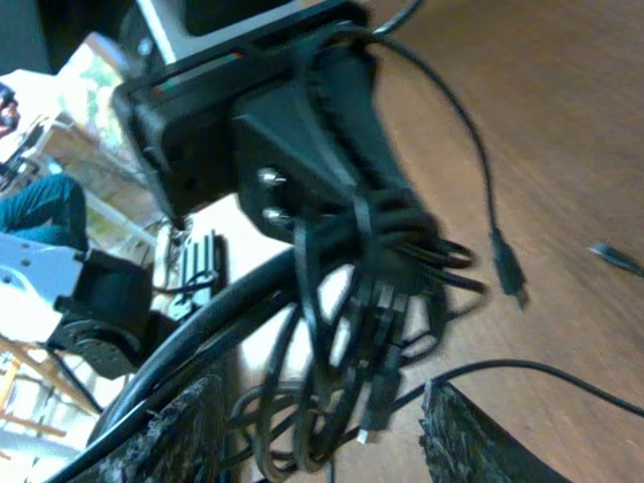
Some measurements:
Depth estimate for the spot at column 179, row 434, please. approx. 6.9 centimetres
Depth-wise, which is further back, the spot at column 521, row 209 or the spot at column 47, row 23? the spot at column 521, row 209
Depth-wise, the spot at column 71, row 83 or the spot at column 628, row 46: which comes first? the spot at column 628, row 46
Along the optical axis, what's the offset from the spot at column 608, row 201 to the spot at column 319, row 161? approx. -18.1 centimetres
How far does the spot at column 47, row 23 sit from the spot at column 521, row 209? approx. 33.1 centimetres
